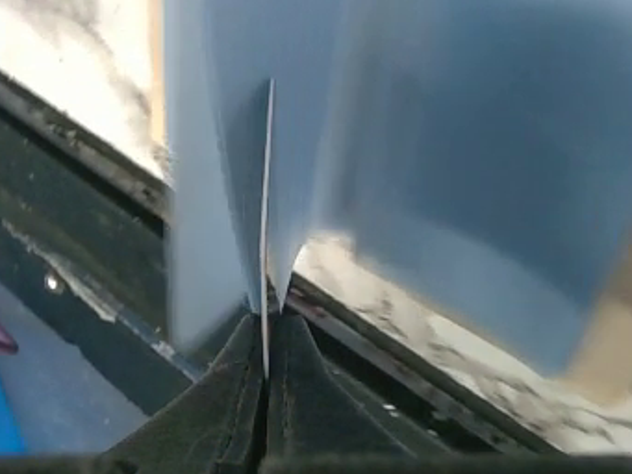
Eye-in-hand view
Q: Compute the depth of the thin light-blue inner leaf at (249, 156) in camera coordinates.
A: Approx. 145 millimetres
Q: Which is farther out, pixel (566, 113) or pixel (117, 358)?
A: Pixel (117, 358)
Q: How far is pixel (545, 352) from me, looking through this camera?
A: Approx. 168 millimetres
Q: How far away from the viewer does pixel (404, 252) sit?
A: Approx. 183 millimetres
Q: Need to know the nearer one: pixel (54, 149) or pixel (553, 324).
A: Pixel (553, 324)
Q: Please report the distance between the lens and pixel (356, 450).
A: Approx. 79 millimetres
